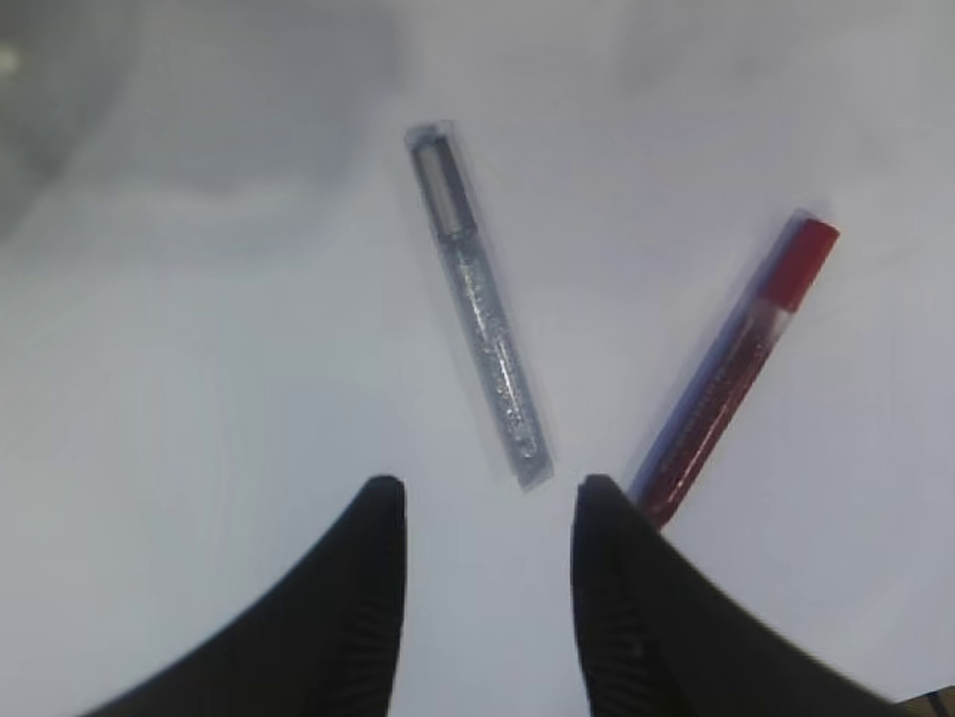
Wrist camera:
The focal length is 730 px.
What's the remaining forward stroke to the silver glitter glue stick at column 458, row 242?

approx. 137 millimeters

